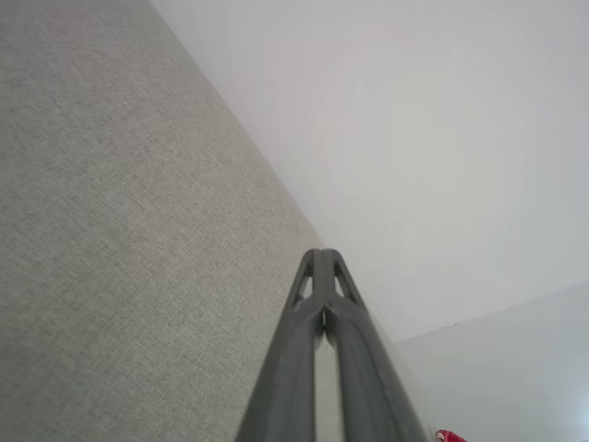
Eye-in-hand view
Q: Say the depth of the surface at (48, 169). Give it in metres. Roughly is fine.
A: 0.18 metres
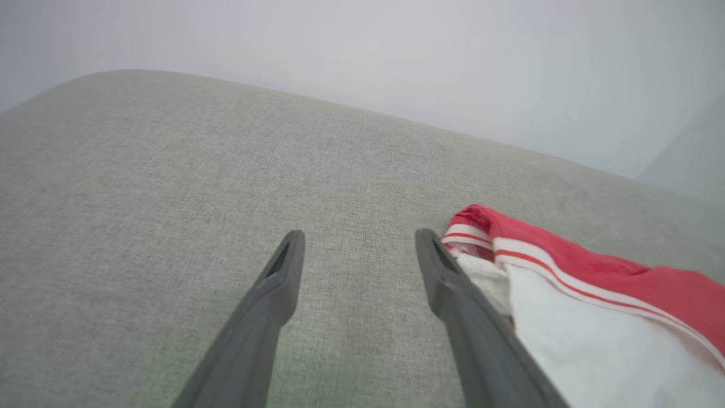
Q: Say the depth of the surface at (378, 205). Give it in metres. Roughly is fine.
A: 0.20 metres
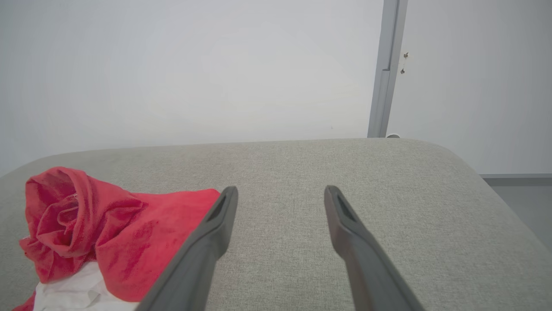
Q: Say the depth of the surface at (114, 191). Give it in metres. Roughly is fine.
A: 0.21 metres
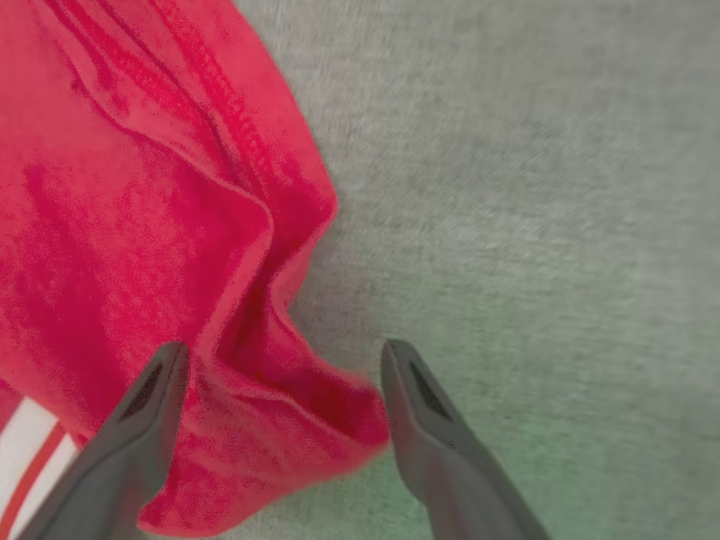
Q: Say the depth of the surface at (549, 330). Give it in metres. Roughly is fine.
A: 0.12 metres
